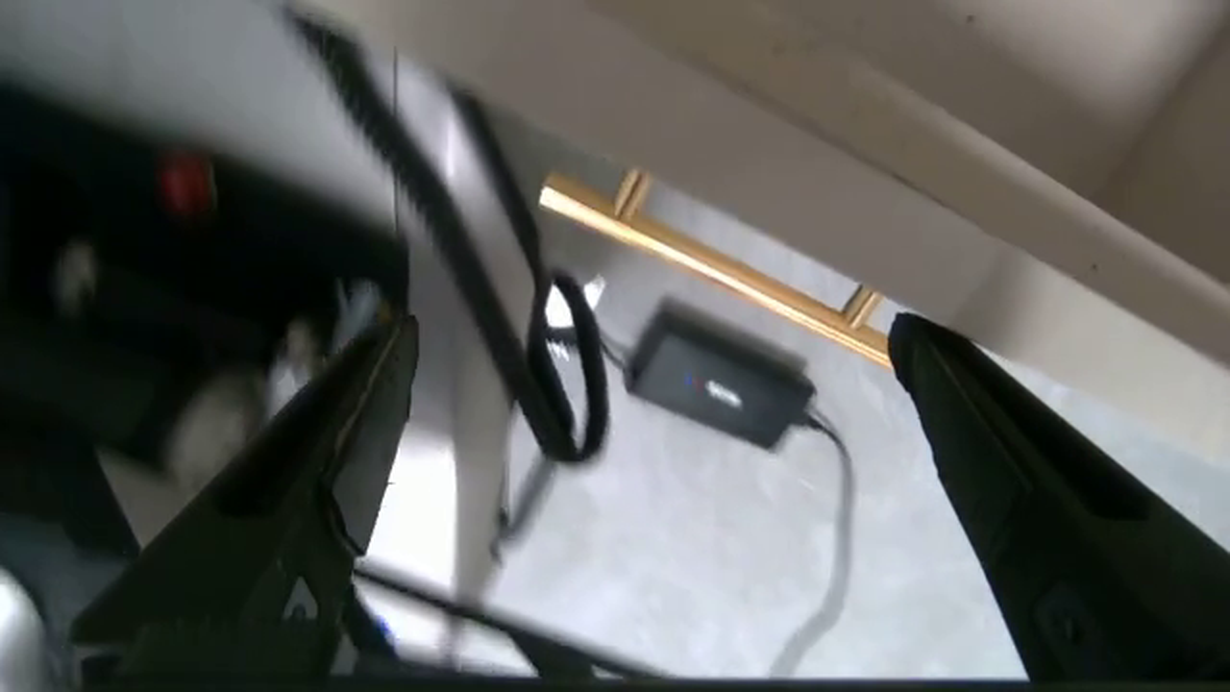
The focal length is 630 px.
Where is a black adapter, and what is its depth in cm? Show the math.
Position in the image: (712, 373)
Opposite edges: (702, 424), (740, 333)
Apparent span = √((740 - 702)² + (424 - 333)²) = 99 px
Real span ≈ 13.0 cm
Distance from the camera = focal length × real span / apparent span = 630 × 13.0 / 99 = 82.7 cm
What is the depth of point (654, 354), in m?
0.750
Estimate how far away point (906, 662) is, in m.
1.130
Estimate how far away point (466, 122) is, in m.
0.372
